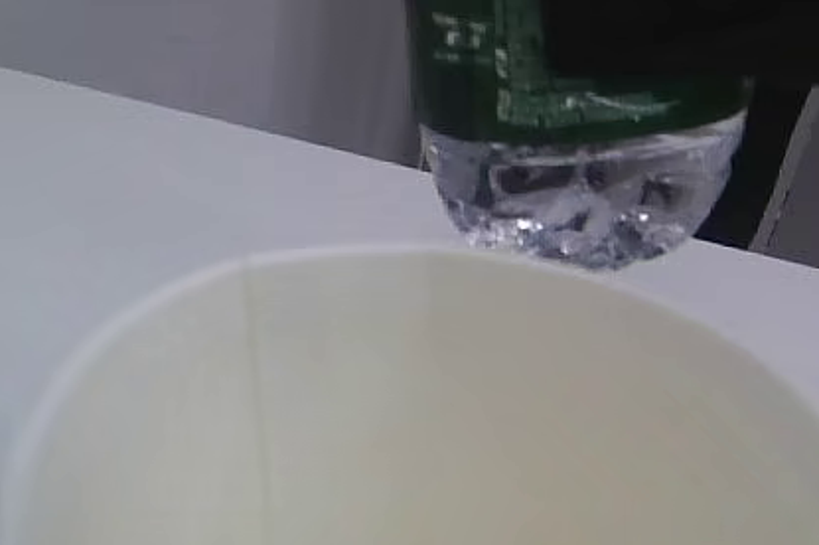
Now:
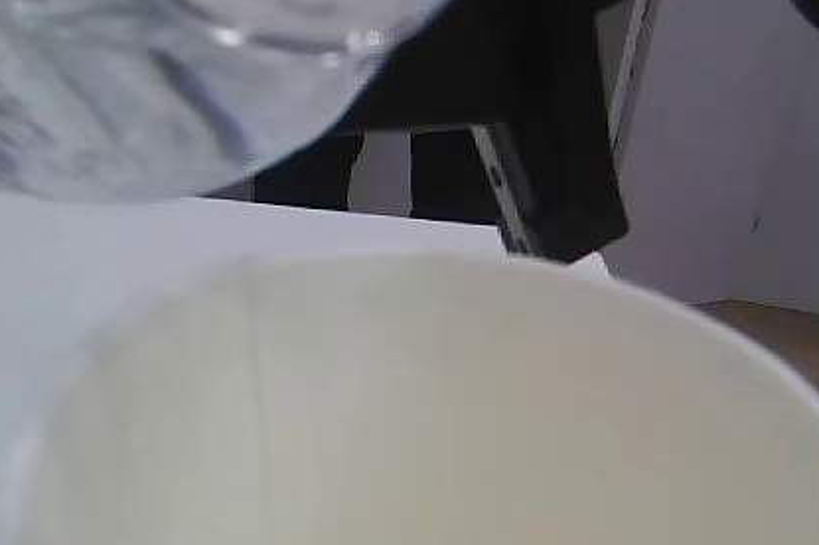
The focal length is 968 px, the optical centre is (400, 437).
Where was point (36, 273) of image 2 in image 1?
[394, 242]
